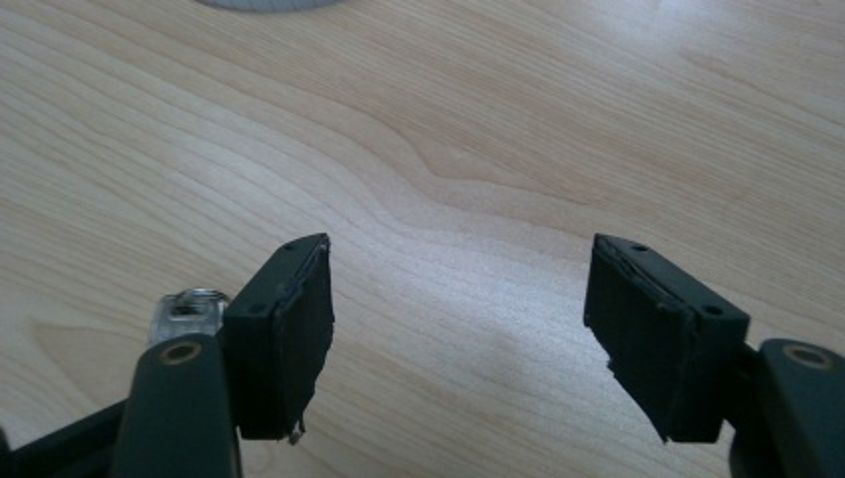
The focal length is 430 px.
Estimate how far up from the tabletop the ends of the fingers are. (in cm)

4.9 cm.

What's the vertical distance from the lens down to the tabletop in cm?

15.7 cm.

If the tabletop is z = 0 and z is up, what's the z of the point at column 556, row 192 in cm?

0.0 cm.

